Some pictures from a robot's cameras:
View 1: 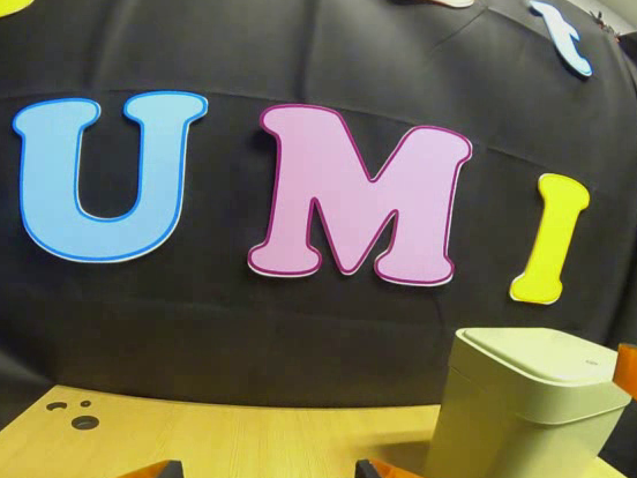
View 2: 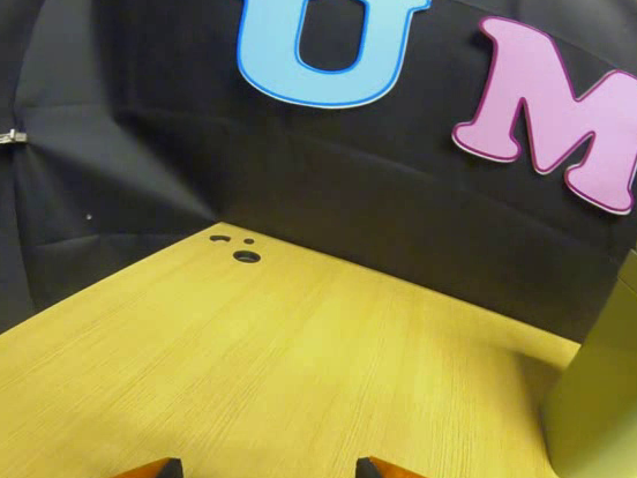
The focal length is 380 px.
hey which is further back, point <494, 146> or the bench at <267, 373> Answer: Point <494, 146>
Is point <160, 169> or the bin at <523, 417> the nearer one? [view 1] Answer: The bin at <523, 417>
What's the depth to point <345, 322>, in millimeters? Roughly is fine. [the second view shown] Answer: 564 mm
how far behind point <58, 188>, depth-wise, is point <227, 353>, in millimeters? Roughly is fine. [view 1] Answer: 109 mm
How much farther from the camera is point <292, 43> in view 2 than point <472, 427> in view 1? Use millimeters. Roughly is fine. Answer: 226 mm
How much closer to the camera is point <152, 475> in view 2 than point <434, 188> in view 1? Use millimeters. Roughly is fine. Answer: 505 mm
